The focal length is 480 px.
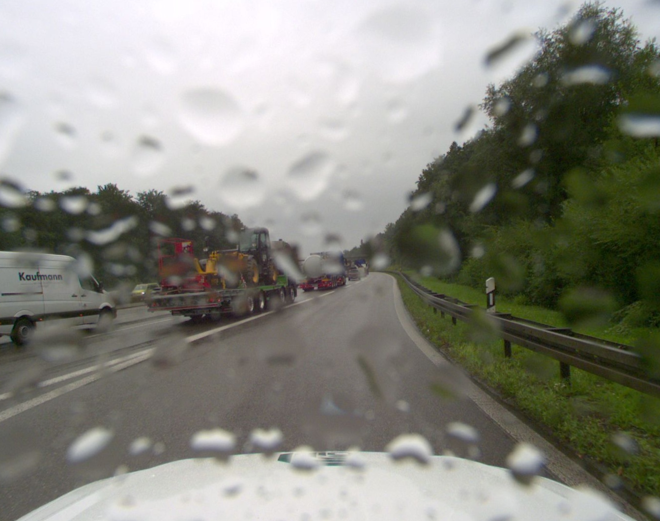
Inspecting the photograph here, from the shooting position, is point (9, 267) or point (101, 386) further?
point (9, 267)

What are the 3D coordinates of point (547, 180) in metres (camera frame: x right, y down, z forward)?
(14.46, -5.25, 32.69)

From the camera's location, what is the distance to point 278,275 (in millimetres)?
23697

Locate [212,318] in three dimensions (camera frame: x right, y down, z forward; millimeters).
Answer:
(-3769, 1840, 14905)

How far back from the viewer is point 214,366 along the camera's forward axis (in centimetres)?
751

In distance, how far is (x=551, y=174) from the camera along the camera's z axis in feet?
102

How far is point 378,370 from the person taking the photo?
7268 millimetres

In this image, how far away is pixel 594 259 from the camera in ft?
44.1

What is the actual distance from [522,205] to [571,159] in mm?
4298

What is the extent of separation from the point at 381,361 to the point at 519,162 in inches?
980

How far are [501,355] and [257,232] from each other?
1405cm

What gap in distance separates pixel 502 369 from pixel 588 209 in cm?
840

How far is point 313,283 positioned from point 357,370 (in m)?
32.4

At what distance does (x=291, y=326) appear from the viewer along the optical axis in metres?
13.1

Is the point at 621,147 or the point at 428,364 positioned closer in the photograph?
the point at 428,364

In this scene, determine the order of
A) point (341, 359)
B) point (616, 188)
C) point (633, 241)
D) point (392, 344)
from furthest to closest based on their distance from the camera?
point (616, 188) → point (633, 241) → point (392, 344) → point (341, 359)

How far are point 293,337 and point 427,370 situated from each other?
4273mm

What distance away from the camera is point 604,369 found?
4.36 meters

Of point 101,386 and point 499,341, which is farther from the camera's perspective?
point 499,341

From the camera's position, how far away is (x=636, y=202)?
436 inches

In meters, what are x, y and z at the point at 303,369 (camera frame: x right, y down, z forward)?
(-0.42, 1.67, 7.31)

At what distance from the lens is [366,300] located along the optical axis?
23.9 m

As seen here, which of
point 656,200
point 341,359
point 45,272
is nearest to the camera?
point 341,359
